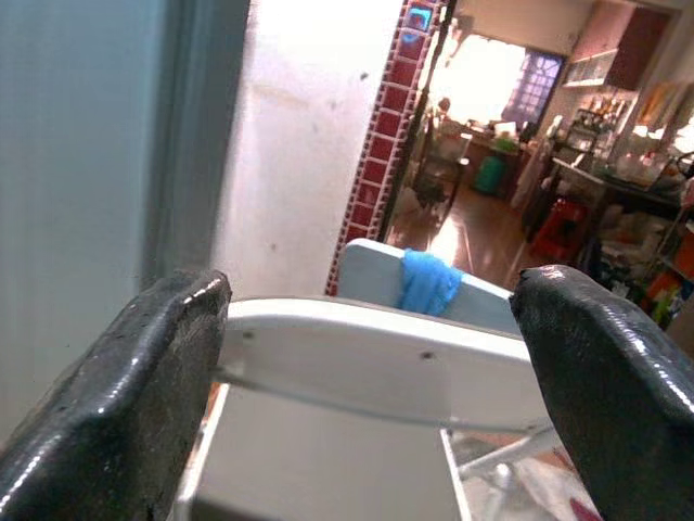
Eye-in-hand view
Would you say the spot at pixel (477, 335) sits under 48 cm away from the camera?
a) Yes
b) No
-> a
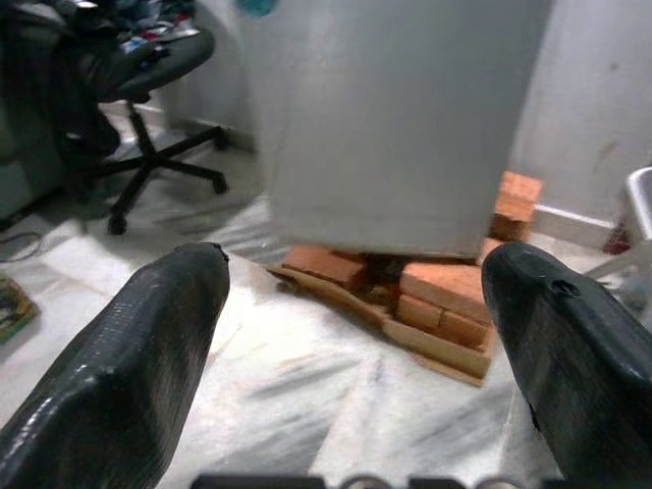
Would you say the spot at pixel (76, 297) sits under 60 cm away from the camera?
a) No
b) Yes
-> a
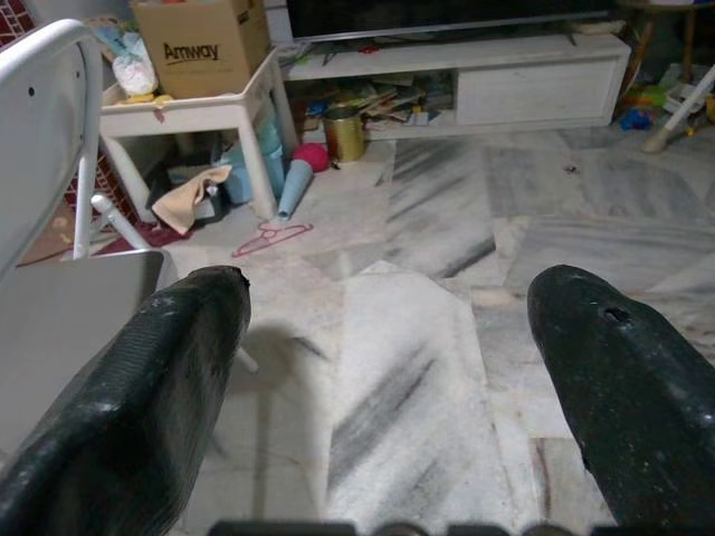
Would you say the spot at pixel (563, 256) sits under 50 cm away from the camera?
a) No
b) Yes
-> a
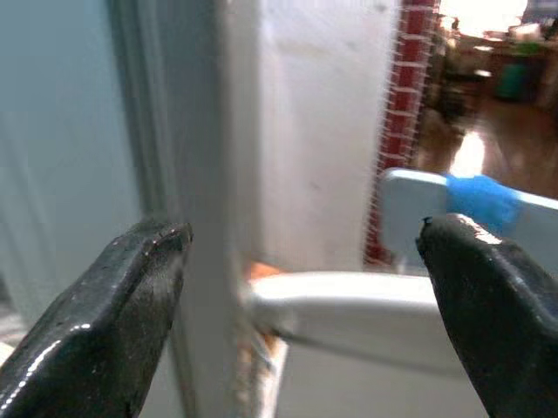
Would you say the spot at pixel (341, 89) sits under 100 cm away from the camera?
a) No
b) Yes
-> b
